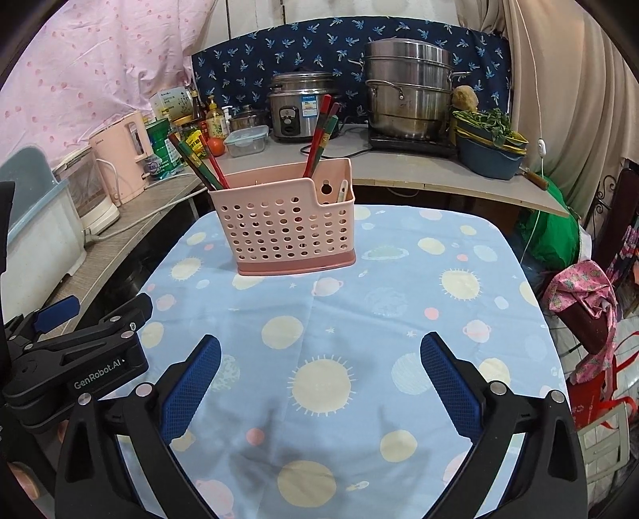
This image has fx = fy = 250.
Looking at this photo, would you say the spot at 326,229 is nearer to the camera than the spot at 461,107?
yep
Not the pixel distance, the real one: how far is the spot at 205,252 from the spot at 326,229? A rough figure will do.
roughly 25 centimeters
Hey, which is nearer the camera, the spot at 237,246 or the spot at 159,127?
the spot at 237,246
Give an estimate of the distance between the spot at 237,246 and the spot at 197,270. A rough figure will do.
roughly 11 centimeters
